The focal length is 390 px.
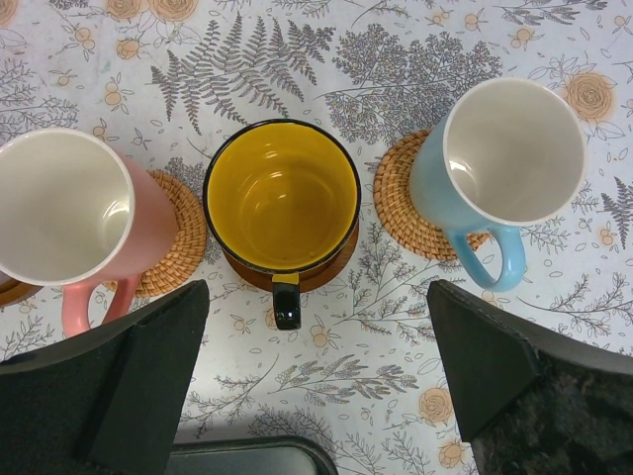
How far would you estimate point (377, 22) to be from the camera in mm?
328

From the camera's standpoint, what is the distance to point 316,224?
0.981 ft

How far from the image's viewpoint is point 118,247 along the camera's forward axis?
194 mm

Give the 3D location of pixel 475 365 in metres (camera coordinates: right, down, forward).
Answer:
(0.043, 0.034, 0.106)

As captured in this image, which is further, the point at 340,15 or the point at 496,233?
the point at 340,15

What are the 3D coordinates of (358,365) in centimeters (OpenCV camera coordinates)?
(3.0, 9.6, 30.2)

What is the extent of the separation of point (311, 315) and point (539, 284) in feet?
0.616

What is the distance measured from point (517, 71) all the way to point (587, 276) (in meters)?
0.183

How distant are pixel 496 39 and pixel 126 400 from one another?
0.379 m

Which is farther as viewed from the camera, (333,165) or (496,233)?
(333,165)

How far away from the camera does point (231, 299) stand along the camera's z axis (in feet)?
0.991

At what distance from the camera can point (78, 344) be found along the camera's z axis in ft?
0.281

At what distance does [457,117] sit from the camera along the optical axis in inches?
9.02

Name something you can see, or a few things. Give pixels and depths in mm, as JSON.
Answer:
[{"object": "light blue cup", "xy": [509, 148], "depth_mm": 257}, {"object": "pink cup", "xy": [65, 208], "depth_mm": 251}, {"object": "woven coaster", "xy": [180, 237], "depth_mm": 297}, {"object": "yellow cup", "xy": [282, 192], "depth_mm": 301}]

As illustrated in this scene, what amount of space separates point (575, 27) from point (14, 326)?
525mm

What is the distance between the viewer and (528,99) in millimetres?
219

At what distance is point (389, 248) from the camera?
31.1 centimetres

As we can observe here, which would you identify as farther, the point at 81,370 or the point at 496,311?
the point at 496,311
